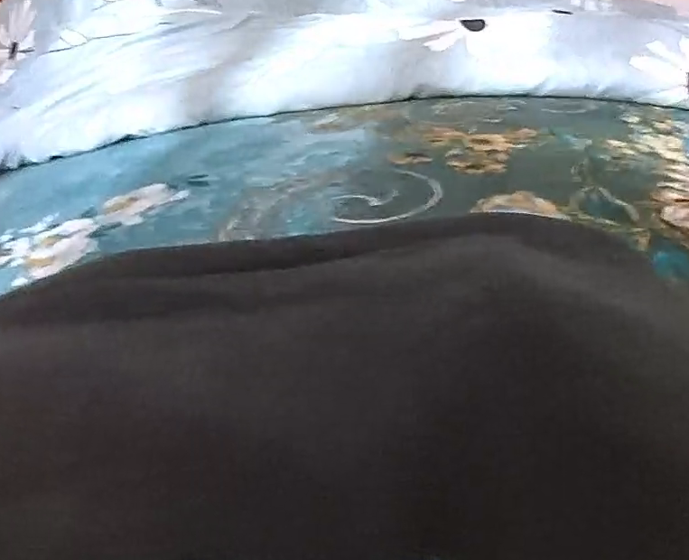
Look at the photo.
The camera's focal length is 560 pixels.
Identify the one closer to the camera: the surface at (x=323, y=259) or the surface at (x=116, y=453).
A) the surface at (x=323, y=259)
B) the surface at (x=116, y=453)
B
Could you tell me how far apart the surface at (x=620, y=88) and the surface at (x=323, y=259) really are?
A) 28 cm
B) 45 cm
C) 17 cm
B
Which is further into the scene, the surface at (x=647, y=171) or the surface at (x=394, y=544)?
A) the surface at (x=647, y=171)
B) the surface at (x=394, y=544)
A
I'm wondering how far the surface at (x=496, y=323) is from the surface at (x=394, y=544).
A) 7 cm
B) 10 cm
A
